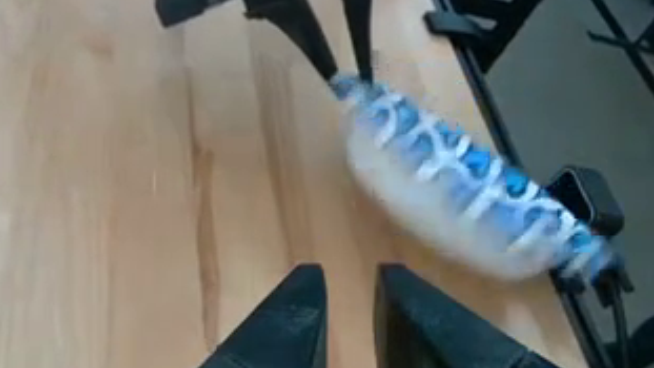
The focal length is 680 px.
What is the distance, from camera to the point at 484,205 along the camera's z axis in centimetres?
38.1

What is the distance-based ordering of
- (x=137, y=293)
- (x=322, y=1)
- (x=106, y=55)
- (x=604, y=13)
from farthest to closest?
(x=604, y=13) > (x=322, y=1) > (x=106, y=55) > (x=137, y=293)

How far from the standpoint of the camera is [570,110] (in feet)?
7.245

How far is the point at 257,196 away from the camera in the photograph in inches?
15.48

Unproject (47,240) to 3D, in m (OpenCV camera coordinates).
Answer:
(-0.136, 0.028, 0.325)

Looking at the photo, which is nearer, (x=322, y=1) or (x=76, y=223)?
(x=76, y=223)

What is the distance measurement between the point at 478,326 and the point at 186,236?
0.952ft

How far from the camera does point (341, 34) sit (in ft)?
1.718

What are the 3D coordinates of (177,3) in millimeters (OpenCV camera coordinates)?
(-85, -102, 380)

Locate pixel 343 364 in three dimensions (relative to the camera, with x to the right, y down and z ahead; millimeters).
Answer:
(8, 91, 344)

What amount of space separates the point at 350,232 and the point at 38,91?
19.7cm

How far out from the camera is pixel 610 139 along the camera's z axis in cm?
218.4

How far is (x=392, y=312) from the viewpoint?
0.303 feet

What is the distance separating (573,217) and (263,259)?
18.2cm

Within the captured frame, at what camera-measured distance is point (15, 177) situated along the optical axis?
34.1cm

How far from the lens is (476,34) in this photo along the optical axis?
1.936 ft

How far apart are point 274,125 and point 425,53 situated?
17.6 cm

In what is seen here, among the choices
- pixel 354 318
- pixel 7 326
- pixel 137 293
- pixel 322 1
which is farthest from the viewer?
pixel 322 1

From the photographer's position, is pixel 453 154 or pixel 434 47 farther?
pixel 434 47

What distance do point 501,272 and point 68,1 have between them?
324mm

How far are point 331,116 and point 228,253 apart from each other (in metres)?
0.142

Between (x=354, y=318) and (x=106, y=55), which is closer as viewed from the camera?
(x=354, y=318)

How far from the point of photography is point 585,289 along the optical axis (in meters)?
0.433
